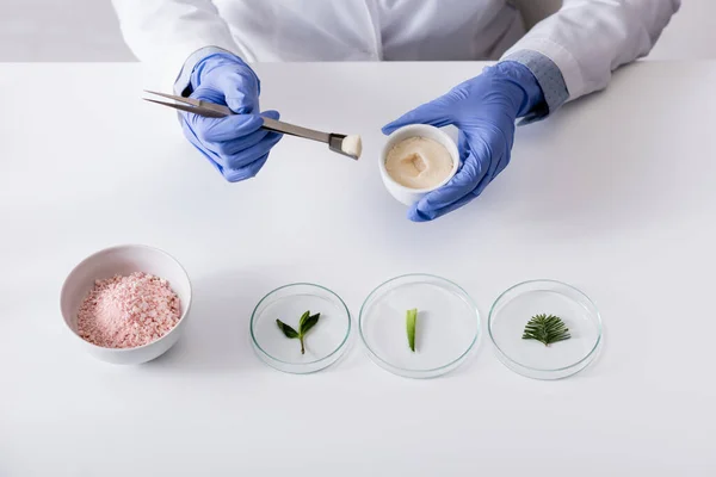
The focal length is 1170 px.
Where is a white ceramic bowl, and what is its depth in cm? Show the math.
Position in the image: (124, 267)
Endpoints: (60, 305), (190, 285)
Span in pixels = √((190 − 60)² + (305 − 285)²) = 132 px
Actual span ≈ 10.4 cm
Distance from the camera = focal length × actual span / span in pixels = 1170 × 10.4 / 132 = 92.2 cm
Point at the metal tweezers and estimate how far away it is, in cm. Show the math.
Position in the image: (266, 125)
Endpoints: (144, 90), (355, 156)
Span in pixels = √((355 − 144)² + (156 − 90)²) = 221 px
Actual span ≈ 18.2 cm
Distance from the camera = focal length × actual span / span in pixels = 1170 × 18.2 / 221 = 96.4 cm
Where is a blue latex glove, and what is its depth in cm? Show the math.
Position in the image: (476, 131)
Endpoints: (420, 221), (517, 63)
Span in pixels = √((517 − 420)² + (221 − 63)²) = 185 px
Actual span ≈ 16.0 cm
Distance from the camera = focal length × actual span / span in pixels = 1170 × 16.0 / 185 = 101.2 cm
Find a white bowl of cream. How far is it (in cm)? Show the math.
Position in the image: (418, 161)
Endpoints: (387, 189), (449, 136)
Span in pixels = √((449 − 387)² + (189 − 136)²) = 82 px
Actual span ≈ 6.8 cm
Distance from the camera = focal length × actual span / span in pixels = 1170 × 6.8 / 82 = 97.0 cm
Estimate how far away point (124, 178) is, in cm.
102.8
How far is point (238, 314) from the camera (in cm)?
94.6
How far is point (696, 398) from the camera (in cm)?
89.8
